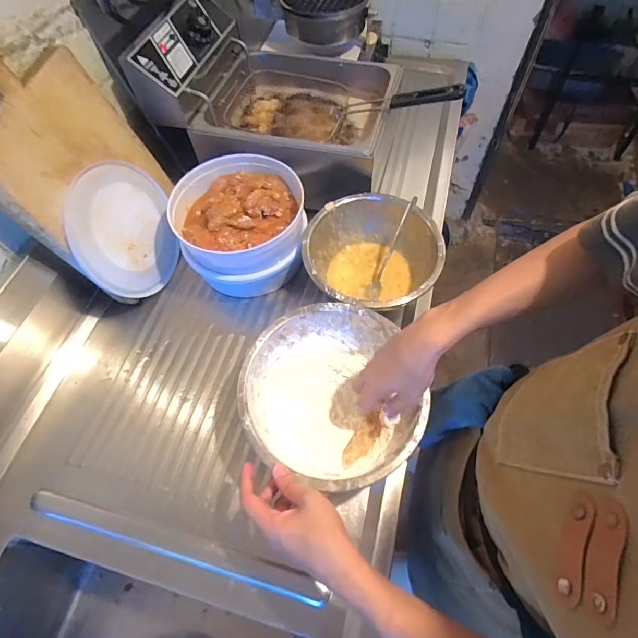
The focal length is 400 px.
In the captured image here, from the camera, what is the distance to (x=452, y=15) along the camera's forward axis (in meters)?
1.011

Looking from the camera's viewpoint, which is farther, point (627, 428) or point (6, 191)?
point (6, 191)

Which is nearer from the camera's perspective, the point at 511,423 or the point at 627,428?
the point at 627,428

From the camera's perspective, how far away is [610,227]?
0.345m

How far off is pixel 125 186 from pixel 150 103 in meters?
0.161

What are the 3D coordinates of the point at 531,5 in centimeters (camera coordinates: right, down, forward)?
(56.5, -83.3, 101.1)

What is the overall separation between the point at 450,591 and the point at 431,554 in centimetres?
5.7

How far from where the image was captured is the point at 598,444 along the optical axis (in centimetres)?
27.0

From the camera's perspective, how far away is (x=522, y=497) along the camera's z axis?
32.9 centimetres

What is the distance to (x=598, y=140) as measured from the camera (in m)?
2.018

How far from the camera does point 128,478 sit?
0.568 m

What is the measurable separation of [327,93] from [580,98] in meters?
1.805

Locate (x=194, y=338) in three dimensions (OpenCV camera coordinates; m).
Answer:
(-0.203, 0.030, 0.668)

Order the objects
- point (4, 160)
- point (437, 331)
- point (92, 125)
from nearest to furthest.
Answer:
point (437, 331) < point (4, 160) < point (92, 125)

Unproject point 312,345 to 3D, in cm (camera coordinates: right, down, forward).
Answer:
(-0.9, 3.8, 62.1)

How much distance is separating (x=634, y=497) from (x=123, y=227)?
26.63 inches

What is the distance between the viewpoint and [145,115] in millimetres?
702

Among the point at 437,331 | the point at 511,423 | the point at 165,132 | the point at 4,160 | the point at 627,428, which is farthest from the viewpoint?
the point at 165,132

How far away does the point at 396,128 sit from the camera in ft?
2.277

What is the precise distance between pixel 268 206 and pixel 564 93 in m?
1.987

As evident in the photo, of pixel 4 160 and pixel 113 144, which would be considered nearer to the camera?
pixel 4 160

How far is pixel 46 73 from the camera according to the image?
0.510 m

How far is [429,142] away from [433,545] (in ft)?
2.137
